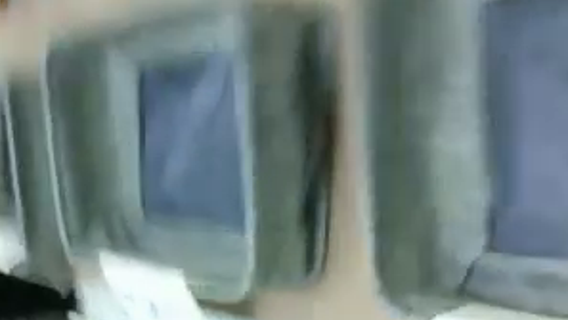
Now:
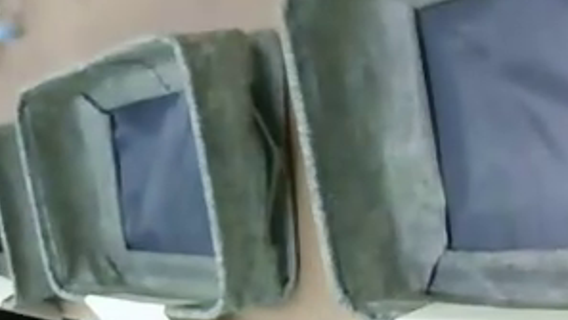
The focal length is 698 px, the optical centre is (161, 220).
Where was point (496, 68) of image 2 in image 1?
[555, 72]
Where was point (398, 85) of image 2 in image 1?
[453, 77]
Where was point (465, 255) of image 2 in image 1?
[505, 259]
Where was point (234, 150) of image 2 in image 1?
[276, 126]
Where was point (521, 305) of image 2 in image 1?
[556, 314]
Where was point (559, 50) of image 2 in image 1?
out of view
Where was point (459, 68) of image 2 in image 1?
[518, 67]
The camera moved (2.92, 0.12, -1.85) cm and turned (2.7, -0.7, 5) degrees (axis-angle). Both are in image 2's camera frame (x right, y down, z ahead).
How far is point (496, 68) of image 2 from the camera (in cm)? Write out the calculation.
Match in image 1: (555, 72)
Lens distortion: too large to triangulate
Depth ≈ 39.5 cm
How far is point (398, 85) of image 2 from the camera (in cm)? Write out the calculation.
Match in image 1: (453, 77)
Lens distortion: too large to triangulate
Depth ≈ 44.5 cm
